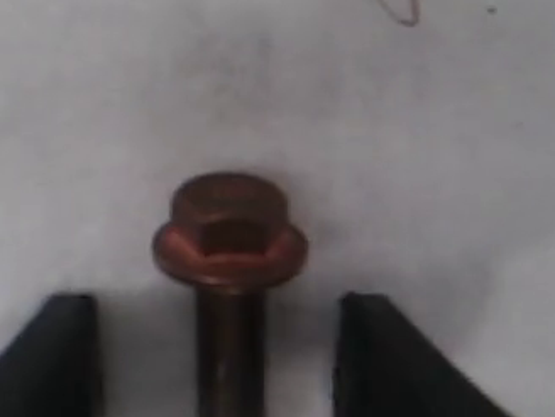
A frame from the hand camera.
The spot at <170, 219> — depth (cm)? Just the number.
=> 11.5
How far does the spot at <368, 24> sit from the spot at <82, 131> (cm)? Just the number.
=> 4.3
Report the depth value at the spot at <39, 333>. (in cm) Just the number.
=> 10.1
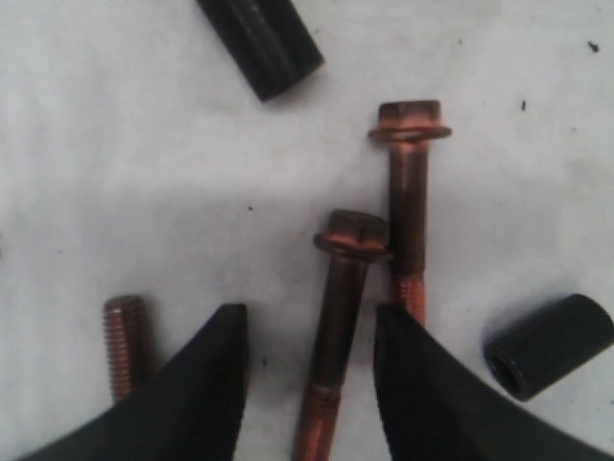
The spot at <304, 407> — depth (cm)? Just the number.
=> 12.8
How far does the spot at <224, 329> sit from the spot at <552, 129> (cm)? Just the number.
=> 11.8
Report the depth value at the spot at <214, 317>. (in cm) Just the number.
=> 10.6
